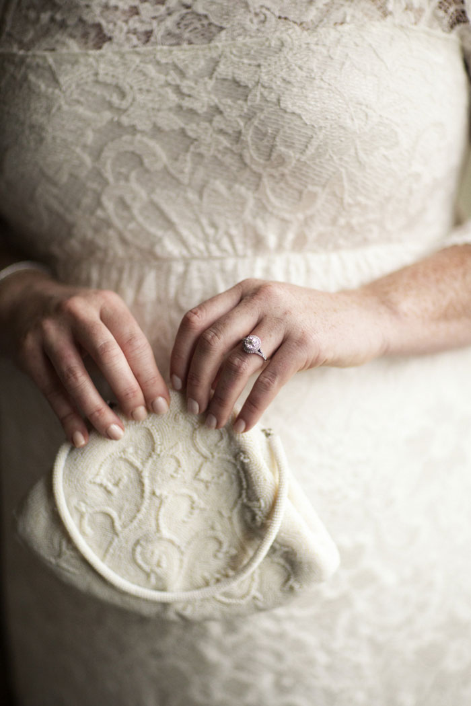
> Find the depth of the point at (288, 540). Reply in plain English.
The camera depth at the point at (288, 540) is 51.1 cm.
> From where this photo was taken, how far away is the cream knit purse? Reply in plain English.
Relative to the camera, the cream knit purse sits at a depth of 52.8 cm.
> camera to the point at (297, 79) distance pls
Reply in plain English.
From the viewpoint of this photo, the point at (297, 79) is 53.5 cm away.
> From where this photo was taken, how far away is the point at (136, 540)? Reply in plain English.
The depth of the point at (136, 540) is 52.9 cm.
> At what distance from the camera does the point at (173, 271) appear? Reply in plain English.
In this image, the depth of the point at (173, 271) is roughly 58.5 cm.
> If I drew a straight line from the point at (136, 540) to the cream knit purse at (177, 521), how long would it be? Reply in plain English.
A string stretched from the point at (136, 540) to the cream knit purse at (177, 521) would measure 3.2 cm.
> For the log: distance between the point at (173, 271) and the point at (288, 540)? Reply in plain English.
The distance from the point at (173, 271) to the point at (288, 540) is 22.1 cm.
